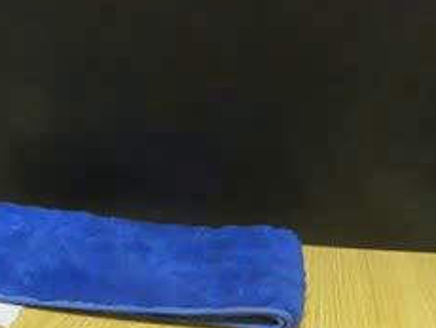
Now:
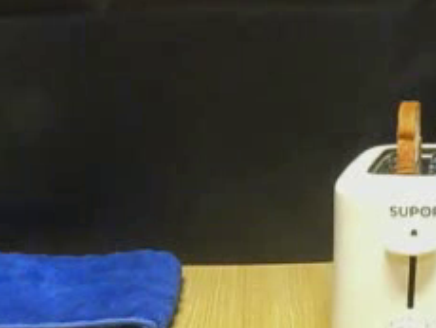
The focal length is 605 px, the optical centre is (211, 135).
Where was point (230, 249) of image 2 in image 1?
[357, 232]
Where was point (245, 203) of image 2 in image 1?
[383, 185]
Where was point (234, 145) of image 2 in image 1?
[382, 120]
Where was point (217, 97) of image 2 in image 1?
[371, 66]
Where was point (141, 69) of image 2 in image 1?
[290, 26]
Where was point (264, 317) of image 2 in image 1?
[399, 314]
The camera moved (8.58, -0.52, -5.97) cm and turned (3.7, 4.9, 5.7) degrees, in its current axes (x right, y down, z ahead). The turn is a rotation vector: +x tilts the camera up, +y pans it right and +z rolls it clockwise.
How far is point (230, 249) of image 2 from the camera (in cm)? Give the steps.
Same point in image 1: (357, 232)
Lens distortion: too large to triangulate
Estimated depth ≈ 63.8 cm
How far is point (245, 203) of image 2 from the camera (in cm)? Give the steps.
Same point in image 1: (383, 185)
Lens distortion: too large to triangulate
Estimated depth ≈ 62.0 cm
